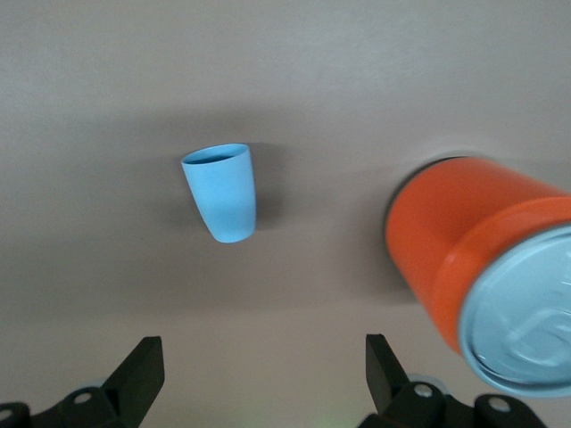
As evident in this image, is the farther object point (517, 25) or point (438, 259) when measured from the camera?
point (517, 25)

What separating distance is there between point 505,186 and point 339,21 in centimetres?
24.2

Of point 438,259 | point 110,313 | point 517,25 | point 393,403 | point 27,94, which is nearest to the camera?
point 393,403

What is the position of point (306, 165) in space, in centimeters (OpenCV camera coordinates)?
(2.3, -6.3, 43.3)

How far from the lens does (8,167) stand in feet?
1.427

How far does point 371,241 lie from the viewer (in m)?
0.471

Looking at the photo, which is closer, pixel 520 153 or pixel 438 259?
pixel 438 259

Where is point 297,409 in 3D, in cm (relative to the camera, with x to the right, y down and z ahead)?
(1.7, 33.3, 58.8)

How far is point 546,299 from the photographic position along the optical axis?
0.872 feet

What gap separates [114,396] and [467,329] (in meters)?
0.265

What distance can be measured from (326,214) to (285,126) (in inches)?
4.95

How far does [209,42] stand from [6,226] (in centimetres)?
37.0

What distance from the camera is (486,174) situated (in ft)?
1.165

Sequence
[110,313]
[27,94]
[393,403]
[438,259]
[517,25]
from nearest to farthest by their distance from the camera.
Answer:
[393,403] → [438,259] → [517,25] → [27,94] → [110,313]

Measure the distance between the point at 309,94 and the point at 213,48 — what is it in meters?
0.118

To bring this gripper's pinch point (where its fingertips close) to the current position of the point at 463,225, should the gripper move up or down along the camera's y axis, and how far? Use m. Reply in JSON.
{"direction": "up", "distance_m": 0.051}

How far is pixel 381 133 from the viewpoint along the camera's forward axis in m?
0.418

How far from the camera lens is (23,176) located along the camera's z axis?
0.440 m

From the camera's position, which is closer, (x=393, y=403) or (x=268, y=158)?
(x=393, y=403)

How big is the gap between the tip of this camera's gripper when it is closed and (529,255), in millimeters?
212

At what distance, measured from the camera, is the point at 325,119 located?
0.412 metres

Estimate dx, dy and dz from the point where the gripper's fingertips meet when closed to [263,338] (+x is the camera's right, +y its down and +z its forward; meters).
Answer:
(-0.026, 0.130, 0.368)

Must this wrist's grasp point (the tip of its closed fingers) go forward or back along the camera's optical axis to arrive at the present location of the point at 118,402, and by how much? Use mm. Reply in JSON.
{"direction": "back", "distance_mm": 51}

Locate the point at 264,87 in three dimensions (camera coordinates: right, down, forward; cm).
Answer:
(-2.7, -14.8, 40.0)

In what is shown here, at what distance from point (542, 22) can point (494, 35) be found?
0.162 feet

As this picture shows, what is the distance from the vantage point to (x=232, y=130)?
1.373 ft

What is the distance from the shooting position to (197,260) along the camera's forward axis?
1.586ft
